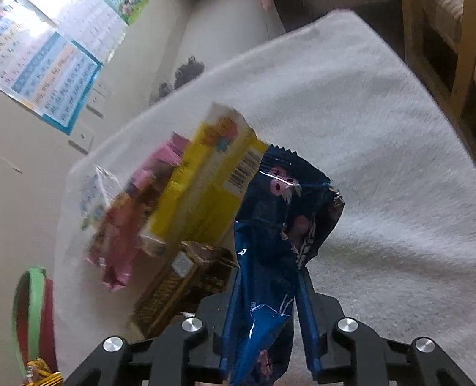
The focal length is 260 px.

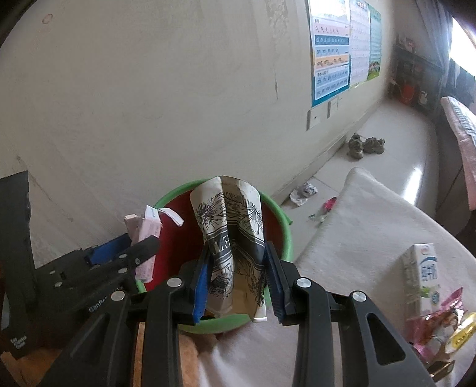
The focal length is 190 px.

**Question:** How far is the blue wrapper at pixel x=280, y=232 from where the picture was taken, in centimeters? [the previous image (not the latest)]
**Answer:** 10.9

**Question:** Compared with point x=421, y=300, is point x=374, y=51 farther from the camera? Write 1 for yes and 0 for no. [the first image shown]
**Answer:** 1

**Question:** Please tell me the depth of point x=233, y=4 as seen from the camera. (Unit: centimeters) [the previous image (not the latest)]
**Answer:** 146.3

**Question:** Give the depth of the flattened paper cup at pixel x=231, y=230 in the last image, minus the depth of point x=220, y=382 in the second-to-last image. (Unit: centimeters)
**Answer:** 5.0

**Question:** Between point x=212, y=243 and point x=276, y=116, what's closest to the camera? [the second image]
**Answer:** point x=212, y=243

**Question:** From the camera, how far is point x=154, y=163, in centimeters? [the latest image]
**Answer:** 37.0

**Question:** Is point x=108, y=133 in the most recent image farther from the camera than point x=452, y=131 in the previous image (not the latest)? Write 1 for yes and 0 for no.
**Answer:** 1

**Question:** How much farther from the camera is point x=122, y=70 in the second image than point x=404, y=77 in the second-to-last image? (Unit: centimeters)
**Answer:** 4.3

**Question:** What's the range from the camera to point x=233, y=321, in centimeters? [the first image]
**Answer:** 8.5

